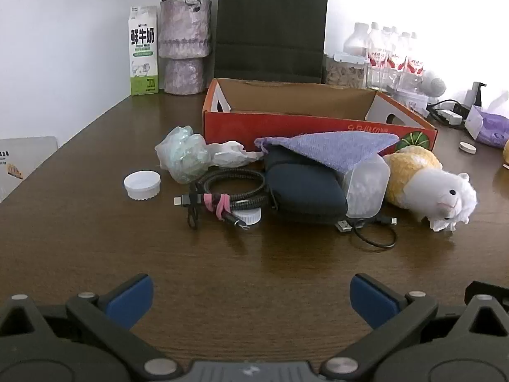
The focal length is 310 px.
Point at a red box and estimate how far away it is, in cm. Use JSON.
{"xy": [239, 102], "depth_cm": 57.6}
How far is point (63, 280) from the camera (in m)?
0.220
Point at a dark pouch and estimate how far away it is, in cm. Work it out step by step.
Position in the image: (306, 192)
Edge pixels: (266, 181), (342, 190)
Span in pixels = √((342 − 266)² + (190 − 181)²) = 77 px
Real span ≈ 7.0 cm
Depth = focal length × real span / span in pixels = 310 × 7.0 / 77 = 28.2 cm
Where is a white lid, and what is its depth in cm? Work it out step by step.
Position in the image: (143, 185)
Edge pixels: (125, 188), (160, 181)
Span in pixels = √((160 − 125)² + (188 − 181)²) = 36 px
Real span ≈ 3.8 cm
Depth = focal length × real span / span in pixels = 310 × 3.8 / 36 = 32.7 cm
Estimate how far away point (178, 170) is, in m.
0.331
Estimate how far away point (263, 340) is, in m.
0.194
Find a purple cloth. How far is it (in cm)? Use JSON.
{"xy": [338, 151], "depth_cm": 28.5}
